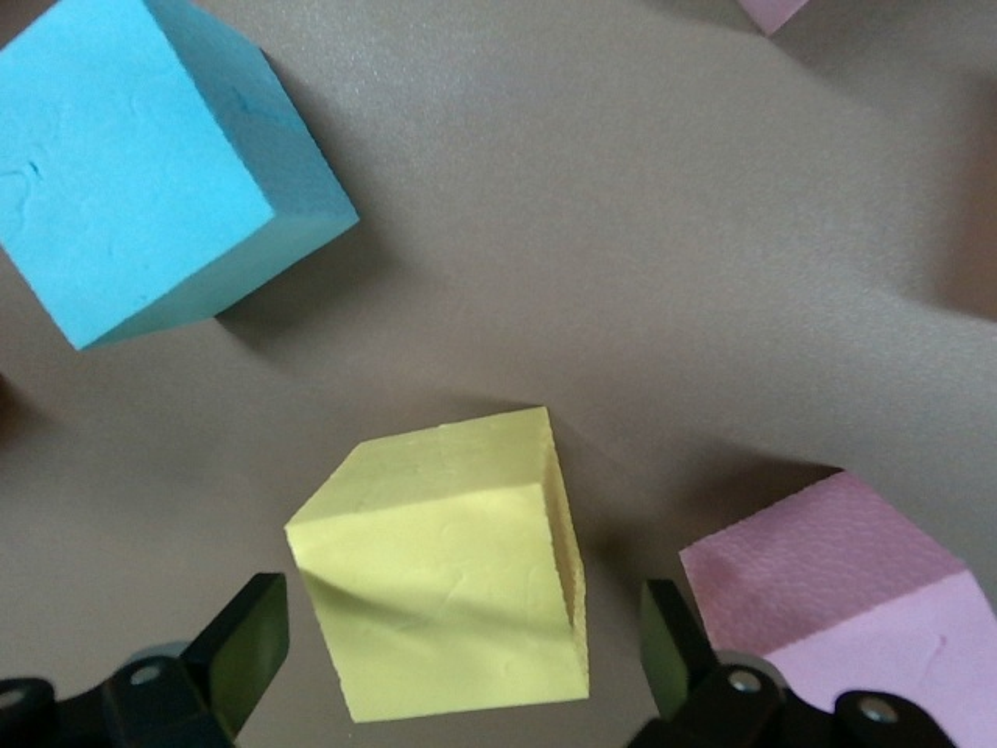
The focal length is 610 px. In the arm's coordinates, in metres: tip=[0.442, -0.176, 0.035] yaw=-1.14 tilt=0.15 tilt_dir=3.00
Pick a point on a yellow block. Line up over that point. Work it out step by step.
Yellow block: pixel (433, 546)
Where the gripper would land: (465, 609)
Gap right in the image ≈ -0.005 m
Gap up in the image ≈ 0.028 m
Image right, in the arm's axes = (cos(yaw), sin(yaw)) = (cos(-1.14), sin(-1.14)) = (0.418, -0.909)
Image up, in the arm's axes = (-sin(yaw), cos(yaw)) = (0.909, 0.418)
Move = gap right × image right + gap up × image up = -0.005 × (0.418, -0.909) + 0.028 × (0.909, 0.418) = (0.023, 0.016) m
New position = tip + move = (0.442, -0.176) + (0.023, 0.016) = (0.465, -0.160) m
Distance to move = √(0.023² + 0.016²) = 0.028 m
Lined up already (within 0.02 m)? 0.028 ≥ 0.02, so no
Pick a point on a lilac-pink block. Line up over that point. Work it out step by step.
Lilac-pink block: pixel (826, 585)
Where the gripper would land: (465, 609)
Gap right in the image ≈ 0.093 m
Gap up in the image ≈ 0.011 m
Image right, in the arm's axes = (cos(yaw), sin(yaw)) = (cos(-1.14), sin(-1.14)) = (0.418, -0.909)
Image up, in the arm's axes = (-sin(yaw), cos(yaw)) = (0.909, 0.418)
Move = gap right × image right + gap up × image up = 0.093 × (0.418, -0.909) + 0.011 × (0.909, 0.418) = (0.049, -0.080) m
New position = tip + move = (0.442, -0.176) + (0.049, -0.080) = (0.491, -0.256) m
Distance to move = √(0.049² + (-0.080)²) = 0.094 m
Lined up already (within 0.02 m)? 0.094 ≥ 0.02, so no
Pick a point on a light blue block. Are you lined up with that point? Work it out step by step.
Light blue block: pixel (167, 179)
Where the gripper would land: (465, 609)
Gap right in the image ≈ -0.060 m
Gap up in the image ≈ 0.112 m
Image right, in the arm's axes = (cos(yaw), sin(yaw)) = (cos(-1.14), sin(-1.14)) = (0.418, -0.909)
Image up, in the arm's axes = (-sin(yaw), cos(yaw)) = (0.909, 0.418)
Move = gap right × image right + gap up × image up = -0.060 × (0.418, -0.909) + 0.112 × (0.909, 0.418) = (0.077, 0.101) m
New position = tip + move = (0.442, -0.176) + (0.077, 0.101) = (0.519, -0.075) m
Distance to move = √(0.077² + 0.101²) = 0.127 m
Lined up (within 0.02 m)? 0.127 ≥ 0.02, so no
